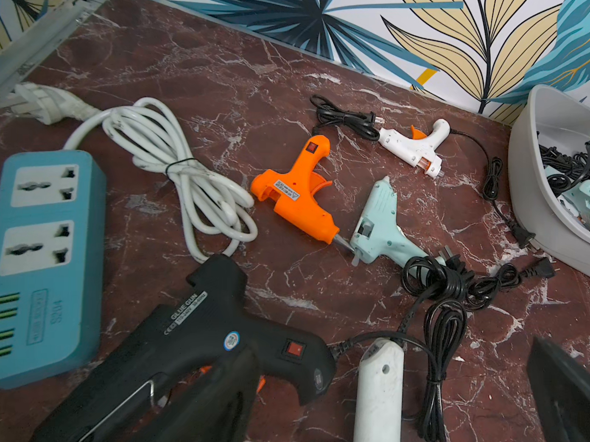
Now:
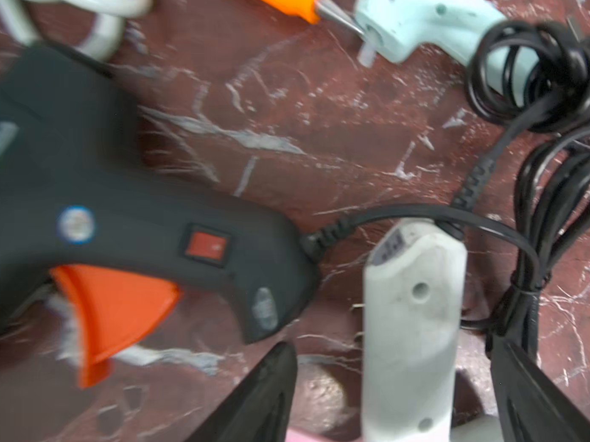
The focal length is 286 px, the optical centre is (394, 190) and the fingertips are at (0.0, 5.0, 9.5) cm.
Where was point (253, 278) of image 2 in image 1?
[312, 365]
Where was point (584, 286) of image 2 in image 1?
[472, 394]
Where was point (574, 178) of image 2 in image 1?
[444, 319]
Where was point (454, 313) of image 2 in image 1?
[399, 383]
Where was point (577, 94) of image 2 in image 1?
[443, 284]
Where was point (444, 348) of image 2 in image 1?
[396, 400]
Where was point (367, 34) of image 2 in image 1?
[355, 251]
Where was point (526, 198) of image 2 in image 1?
[428, 330]
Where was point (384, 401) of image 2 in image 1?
[368, 434]
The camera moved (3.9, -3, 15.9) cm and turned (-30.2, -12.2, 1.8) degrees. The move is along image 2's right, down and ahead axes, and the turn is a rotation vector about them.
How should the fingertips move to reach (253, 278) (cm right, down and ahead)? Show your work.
In image 1: (312, 365)
Lens distortion: small
Without the rotation = (312, 365) rotated by (30.2, 12.2, -1.8) degrees = (386, 195)
Parallax in x = 386 - 253 = 133 px
Pixels from centre = 386 - 394 = -8 px
Depth = (focal length × move right - pixels from centre × move ahead) / parallax = (286 × 3.9 - (-8) × 15.9) / 133 = (1115.4 - (-127.2)) / 133 = 1242.6 / 133 = 9.3 cm
Right of the camera ≈ -4.7 cm
Down from the camera ≈ 2.7 cm
Offset = (right, down, depth) - fingertips = (-4.7, 2.7, 9.3) - (0.0, 5.0, 9.5) = (-4.7, -2.3, -0.2) cm
Is that point where the fingertips would close? no
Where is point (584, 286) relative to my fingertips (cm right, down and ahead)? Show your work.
In image 1: (472, 394)
Lens distortion: small, but non-square pixels can throw off triangulation
Depth by eye ≈ 17.5 cm
Right of the camera ≈ 11.7 cm
Down from the camera ≈ 5.5 cm
Offset = (right, down, depth) - fingertips = (11.7, 5.5, 17.5) - (0.0, 5.0, 9.5) = (11.7, 0.5, 8.0) cm
Is that point where the fingertips would close? no
